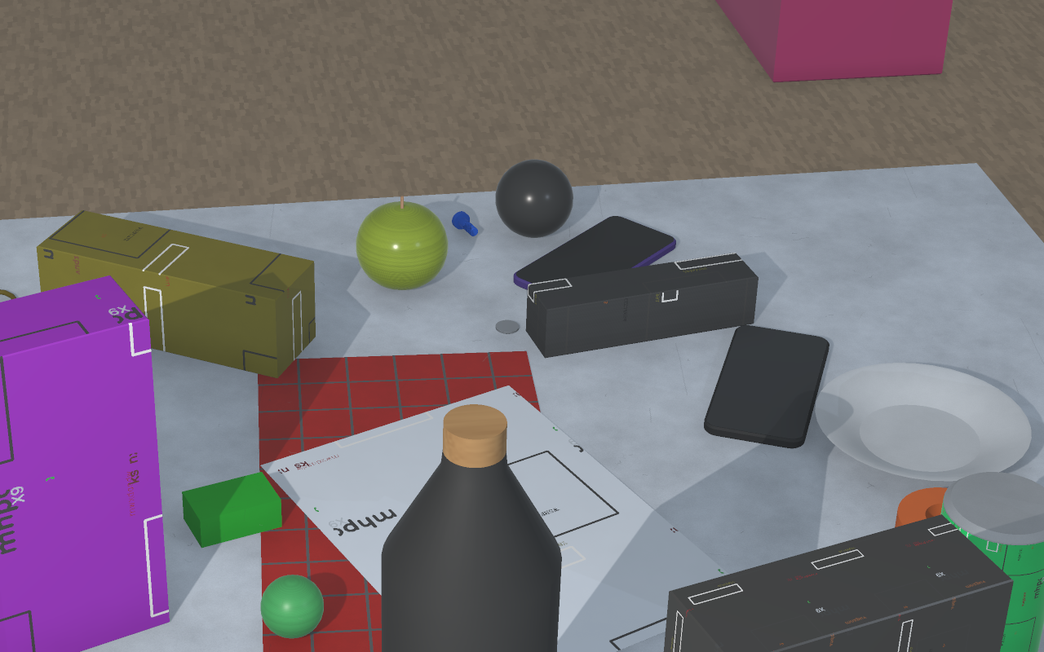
Prompt: Depth check: is pixel 850,342 in front of the block at 232,509 from the camera's point of view?
[1] Yes
[2] No
Response: 2

Prompt: Distance of the ball at 534,198 from the lens?
[1] 80 cm
[2] 174 cm
[3] 257 cm
[4] 118 cm
Response: 2

Prompt: Depth reading at the box at 192,289?
[1] 237 cm
[2] 156 cm
[3] 358 cm
Response: 2

Prompt: Looking at this photo, what's the depth of pixel 112,618?
[1] 69 cm
[2] 130 cm
Response: 2

Prompt: Is pixel 77,348 less than 80 cm from the camera?
[1] Yes
[2] No
Response: 2

